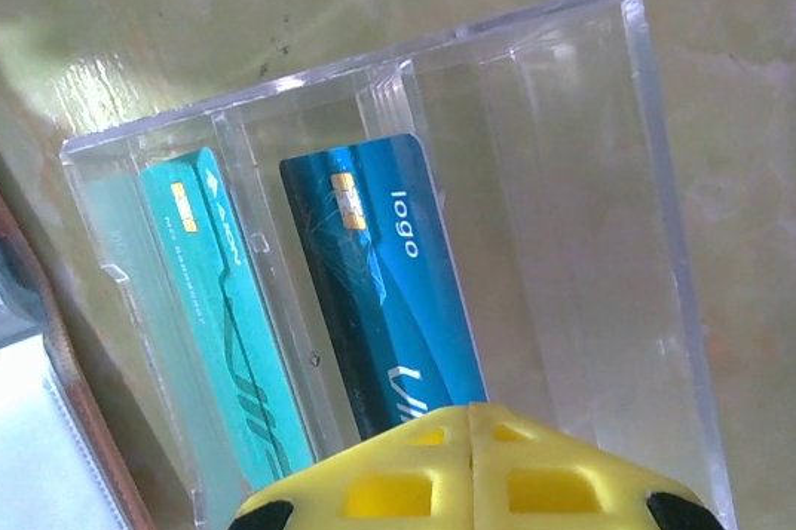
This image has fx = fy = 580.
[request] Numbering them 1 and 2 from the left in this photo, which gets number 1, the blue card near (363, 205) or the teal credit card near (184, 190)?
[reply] the teal credit card
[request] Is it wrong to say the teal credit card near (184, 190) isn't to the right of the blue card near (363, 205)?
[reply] no
